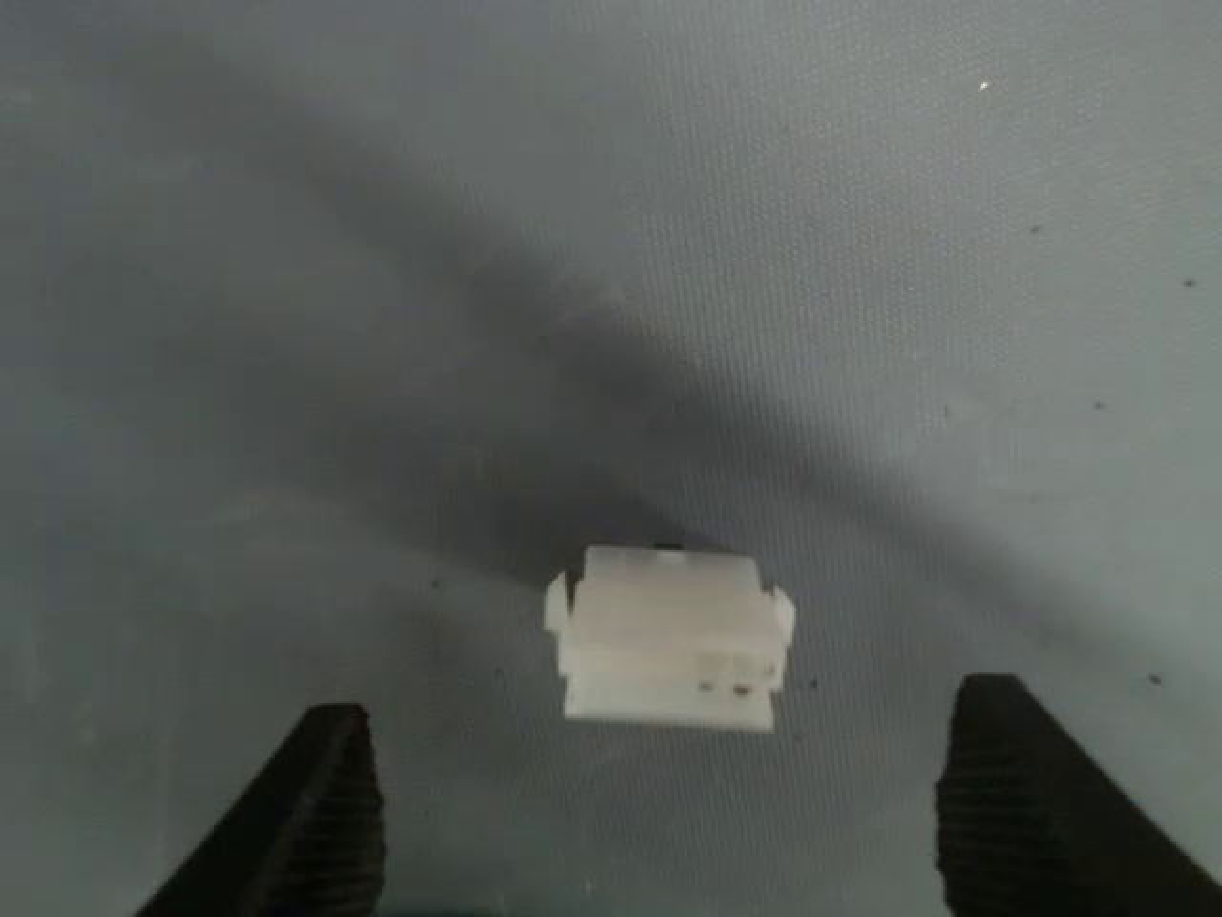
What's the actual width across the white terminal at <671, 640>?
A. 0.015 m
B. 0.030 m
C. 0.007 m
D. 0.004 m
B
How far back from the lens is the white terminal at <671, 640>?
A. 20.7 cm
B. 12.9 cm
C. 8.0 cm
B
